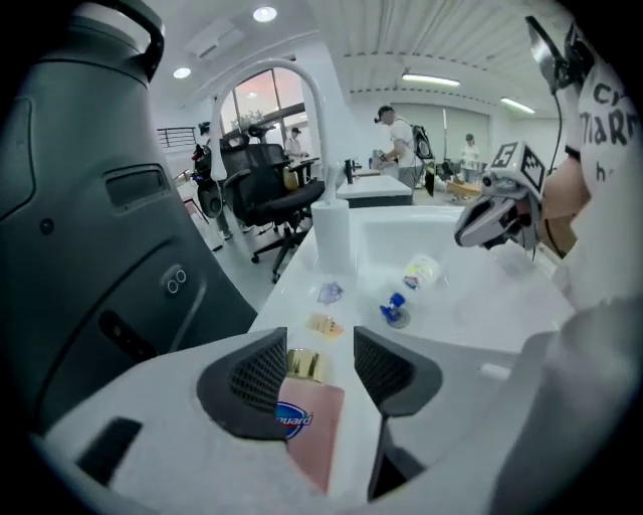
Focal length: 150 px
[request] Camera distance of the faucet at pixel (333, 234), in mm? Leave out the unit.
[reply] 214
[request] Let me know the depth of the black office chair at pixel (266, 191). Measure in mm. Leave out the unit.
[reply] 1220
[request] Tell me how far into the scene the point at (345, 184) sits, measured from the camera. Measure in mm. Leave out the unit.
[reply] 1061
